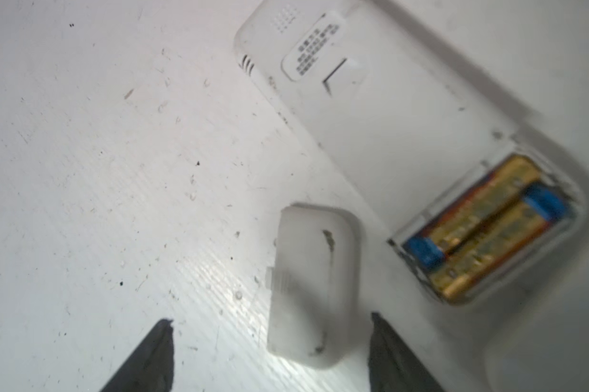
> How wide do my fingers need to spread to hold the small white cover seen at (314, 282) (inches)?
1.3
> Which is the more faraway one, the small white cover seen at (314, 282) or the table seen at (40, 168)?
table
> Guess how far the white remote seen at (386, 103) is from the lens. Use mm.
111
